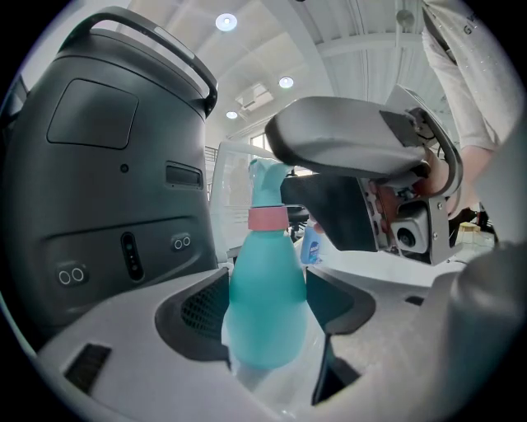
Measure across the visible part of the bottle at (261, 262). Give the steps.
Actual size ≈ 4.6 cm
Edge pixels: (236, 259), (301, 269)
Size in pixels = sqrt((301 - 236)^2 + (269 - 259)^2) = 66 px
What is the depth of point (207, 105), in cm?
32.9
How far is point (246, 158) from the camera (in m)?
0.545
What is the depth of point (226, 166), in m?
0.507
